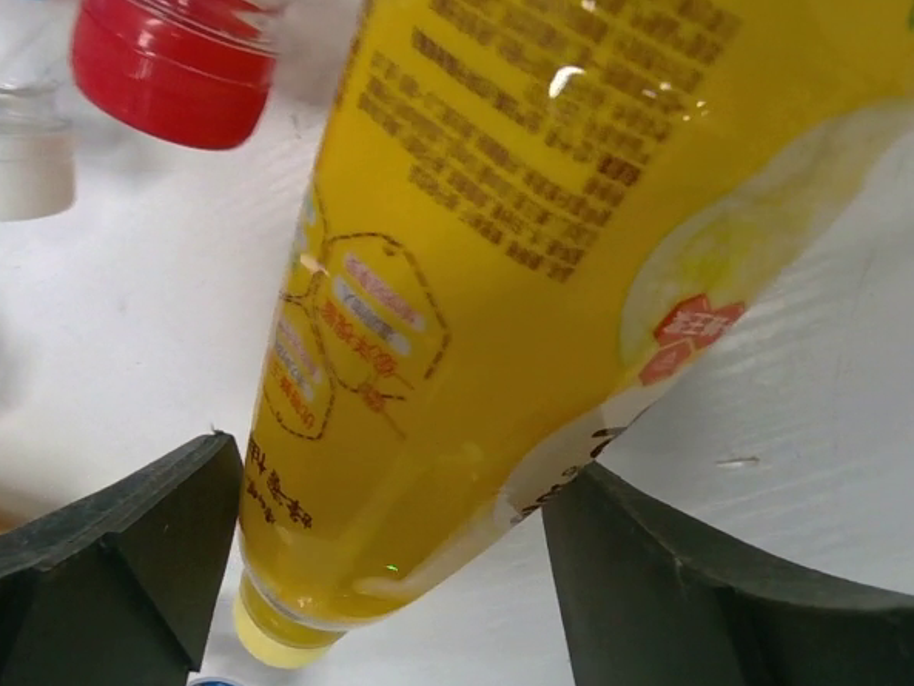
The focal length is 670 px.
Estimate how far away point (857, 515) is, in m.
0.14
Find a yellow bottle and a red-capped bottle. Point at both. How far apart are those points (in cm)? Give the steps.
Yellow bottle: at (597, 151), depth ≈ 6.1 cm
Red-capped bottle: at (174, 57), depth ≈ 9.9 cm
Offset in the image plane ≈ 5.9 cm
Depth offset = 9.9 - 6.1 = 3.8 cm
Total distance = √(offset in the image plane² + depth offset²) = √(5.9² + 3.8²) = 7.0 cm
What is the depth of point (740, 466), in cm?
14.8
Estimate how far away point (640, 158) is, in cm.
6.0
